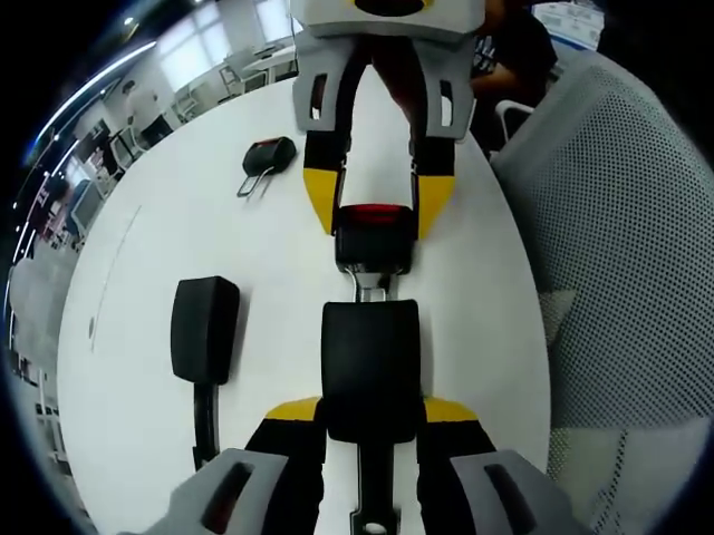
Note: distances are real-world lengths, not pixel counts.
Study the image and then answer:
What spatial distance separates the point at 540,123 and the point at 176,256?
369mm

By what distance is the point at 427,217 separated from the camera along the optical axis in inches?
5.48

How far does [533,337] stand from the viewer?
12.3 cm

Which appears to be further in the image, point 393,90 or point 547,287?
point 547,287

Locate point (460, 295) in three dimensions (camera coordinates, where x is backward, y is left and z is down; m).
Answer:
(-0.140, -0.059, 0.008)

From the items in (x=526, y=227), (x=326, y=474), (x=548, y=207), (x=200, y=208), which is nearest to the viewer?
(x=326, y=474)

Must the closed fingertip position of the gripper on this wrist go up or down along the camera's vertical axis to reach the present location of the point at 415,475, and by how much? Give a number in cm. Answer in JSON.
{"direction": "down", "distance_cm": 5.1}

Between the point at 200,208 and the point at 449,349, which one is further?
the point at 200,208

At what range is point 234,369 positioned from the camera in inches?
5.26

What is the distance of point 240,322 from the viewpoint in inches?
5.78

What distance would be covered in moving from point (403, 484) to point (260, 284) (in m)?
0.161

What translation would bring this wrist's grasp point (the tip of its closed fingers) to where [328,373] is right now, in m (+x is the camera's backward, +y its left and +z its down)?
(0.011, 0.021, -0.016)

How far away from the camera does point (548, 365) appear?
11.4 centimetres

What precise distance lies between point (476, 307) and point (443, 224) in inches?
2.54

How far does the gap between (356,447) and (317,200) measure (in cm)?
14.7

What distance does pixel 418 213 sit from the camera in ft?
0.452

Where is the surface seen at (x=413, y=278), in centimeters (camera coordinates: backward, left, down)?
(-14.8, -3.0, -0.3)

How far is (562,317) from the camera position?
131mm

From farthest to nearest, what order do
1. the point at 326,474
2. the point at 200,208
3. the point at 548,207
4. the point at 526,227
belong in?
the point at 200,208 → the point at 526,227 → the point at 548,207 → the point at 326,474

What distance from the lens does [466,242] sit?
15.5 cm

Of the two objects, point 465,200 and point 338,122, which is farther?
point 465,200

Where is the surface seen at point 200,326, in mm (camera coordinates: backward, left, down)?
(-120, 105, 27)

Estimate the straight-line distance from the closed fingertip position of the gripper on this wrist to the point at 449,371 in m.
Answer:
0.045

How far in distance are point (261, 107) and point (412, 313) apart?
17.24 inches

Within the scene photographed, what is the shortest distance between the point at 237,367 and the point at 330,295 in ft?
0.268

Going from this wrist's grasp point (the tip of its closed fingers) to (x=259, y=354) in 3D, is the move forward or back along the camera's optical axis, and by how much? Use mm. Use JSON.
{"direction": "forward", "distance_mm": 21}

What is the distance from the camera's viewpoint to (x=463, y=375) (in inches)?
4.76
